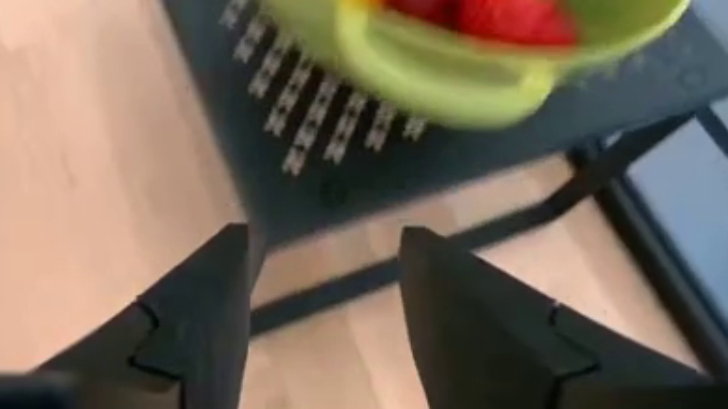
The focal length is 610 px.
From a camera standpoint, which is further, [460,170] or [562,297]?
[562,297]

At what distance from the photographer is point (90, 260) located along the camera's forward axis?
1.036 feet

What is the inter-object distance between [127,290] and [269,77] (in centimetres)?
16.6

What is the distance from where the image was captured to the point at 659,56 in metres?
0.27

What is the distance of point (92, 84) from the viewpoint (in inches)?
14.03

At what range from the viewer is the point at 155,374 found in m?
0.06

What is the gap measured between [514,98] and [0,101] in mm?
319

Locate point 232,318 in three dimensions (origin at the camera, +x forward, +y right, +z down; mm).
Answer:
(82, -18, 15)

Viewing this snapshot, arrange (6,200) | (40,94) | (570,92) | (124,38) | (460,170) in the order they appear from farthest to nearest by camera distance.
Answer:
(124,38) → (40,94) → (6,200) → (570,92) → (460,170)

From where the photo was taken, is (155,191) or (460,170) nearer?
(460,170)

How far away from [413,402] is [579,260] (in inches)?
5.75

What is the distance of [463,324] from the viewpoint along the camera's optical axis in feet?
0.27

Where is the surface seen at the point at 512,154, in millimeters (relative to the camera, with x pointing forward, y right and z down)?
(229, 53, -19)

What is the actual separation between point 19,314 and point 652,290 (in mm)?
372

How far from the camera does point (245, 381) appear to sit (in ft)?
1.04

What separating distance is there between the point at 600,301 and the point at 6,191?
1.171ft

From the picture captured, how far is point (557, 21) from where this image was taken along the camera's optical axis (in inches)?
6.19

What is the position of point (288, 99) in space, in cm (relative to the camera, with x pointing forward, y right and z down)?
(21.2, -2.7, -3.7)

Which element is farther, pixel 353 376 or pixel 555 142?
pixel 353 376

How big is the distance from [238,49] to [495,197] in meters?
0.24

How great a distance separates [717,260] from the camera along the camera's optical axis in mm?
1520

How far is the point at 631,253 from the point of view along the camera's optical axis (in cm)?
41.7

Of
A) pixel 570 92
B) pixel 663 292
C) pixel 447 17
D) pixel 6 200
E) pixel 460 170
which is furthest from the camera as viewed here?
pixel 663 292
